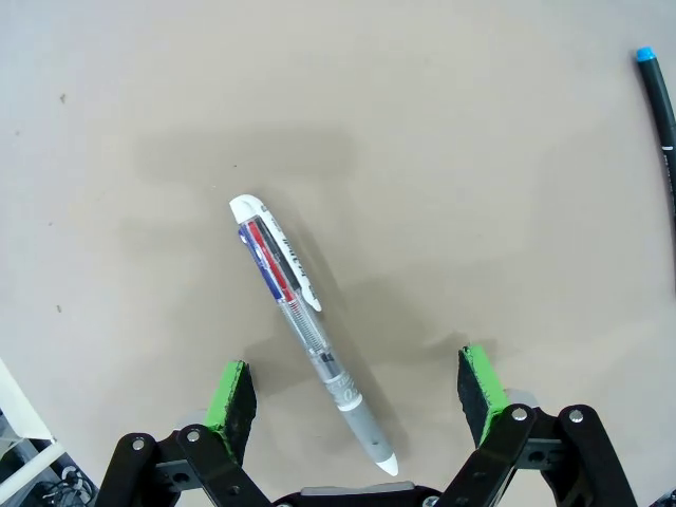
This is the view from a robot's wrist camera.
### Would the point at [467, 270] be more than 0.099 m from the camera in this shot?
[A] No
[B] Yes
[B] Yes

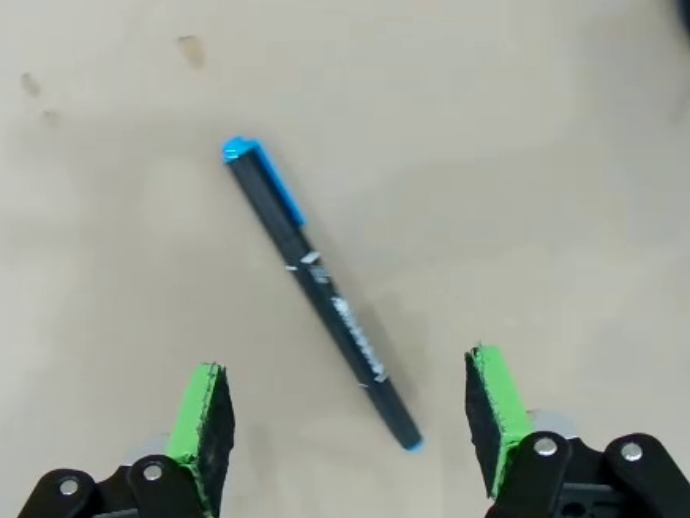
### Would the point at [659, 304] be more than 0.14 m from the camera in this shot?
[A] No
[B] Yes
[B] Yes

